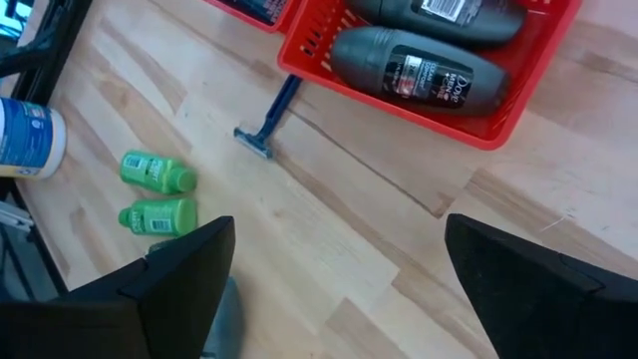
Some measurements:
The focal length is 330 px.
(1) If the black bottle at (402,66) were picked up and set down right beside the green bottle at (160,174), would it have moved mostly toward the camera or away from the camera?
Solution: away from the camera
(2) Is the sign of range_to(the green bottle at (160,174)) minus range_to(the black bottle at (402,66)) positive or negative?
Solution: positive
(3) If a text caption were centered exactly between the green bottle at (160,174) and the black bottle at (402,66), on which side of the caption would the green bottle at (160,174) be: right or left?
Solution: left
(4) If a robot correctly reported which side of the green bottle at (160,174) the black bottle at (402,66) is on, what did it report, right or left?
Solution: right
